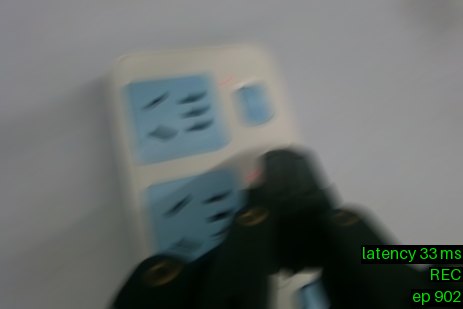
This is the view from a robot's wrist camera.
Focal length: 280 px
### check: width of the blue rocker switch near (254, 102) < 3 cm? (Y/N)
Y.

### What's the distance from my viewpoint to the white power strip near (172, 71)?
11.5 cm.

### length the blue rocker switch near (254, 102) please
1.7 cm.

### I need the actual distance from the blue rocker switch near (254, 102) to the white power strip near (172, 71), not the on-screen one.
3.6 cm.

